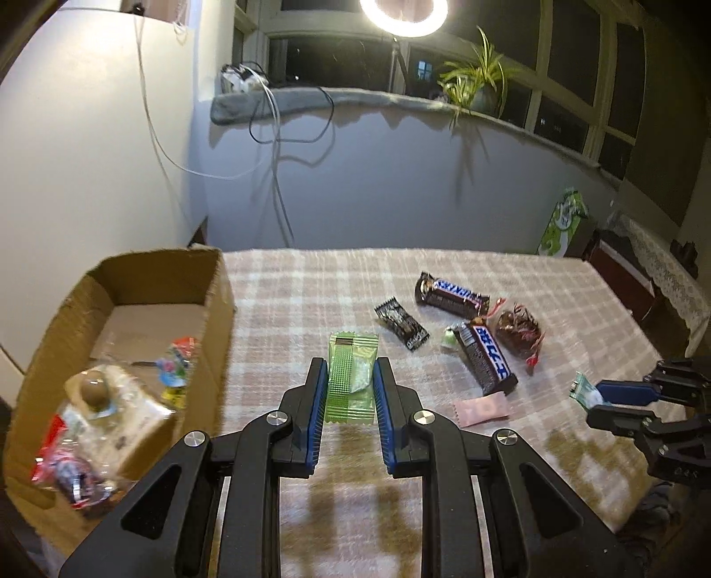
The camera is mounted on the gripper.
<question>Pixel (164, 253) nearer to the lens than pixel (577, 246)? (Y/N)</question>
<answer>Y.</answer>
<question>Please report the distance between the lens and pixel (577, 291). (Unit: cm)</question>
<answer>Around 32.3 centimetres.</answer>
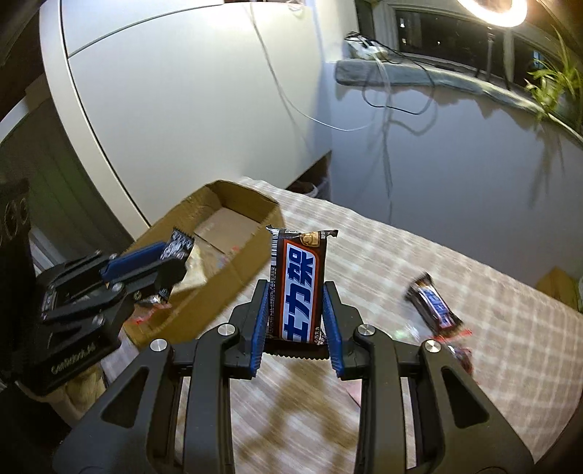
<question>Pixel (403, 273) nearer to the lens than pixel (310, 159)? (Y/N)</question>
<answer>Y.</answer>
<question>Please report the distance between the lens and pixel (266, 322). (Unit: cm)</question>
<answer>Around 9.8 centimetres.</answer>
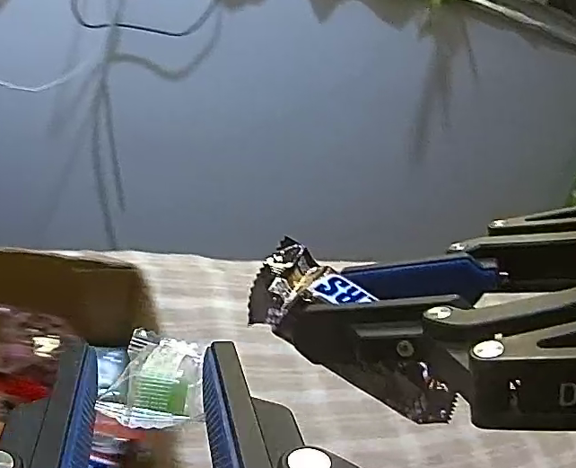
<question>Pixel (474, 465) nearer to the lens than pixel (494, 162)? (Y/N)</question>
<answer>Y.</answer>
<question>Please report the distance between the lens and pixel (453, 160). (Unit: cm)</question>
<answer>Around 92.5 centimetres.</answer>
